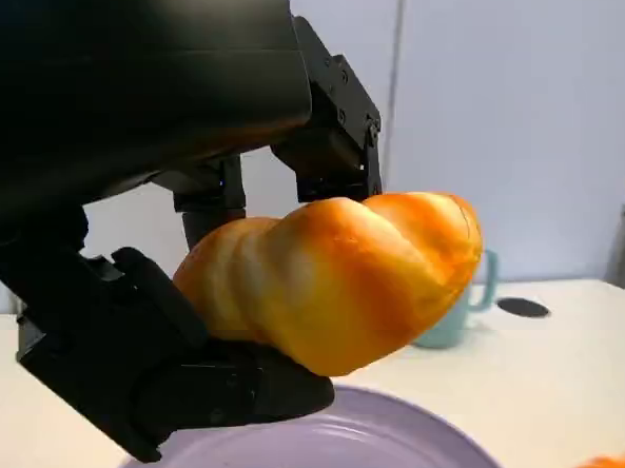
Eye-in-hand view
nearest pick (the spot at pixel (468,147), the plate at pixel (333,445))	the plate at pixel (333,445)
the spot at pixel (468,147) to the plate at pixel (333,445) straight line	0.33 meters
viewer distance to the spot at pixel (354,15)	0.39 meters
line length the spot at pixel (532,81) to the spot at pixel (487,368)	0.30 meters
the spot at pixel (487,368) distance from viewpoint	0.32 meters
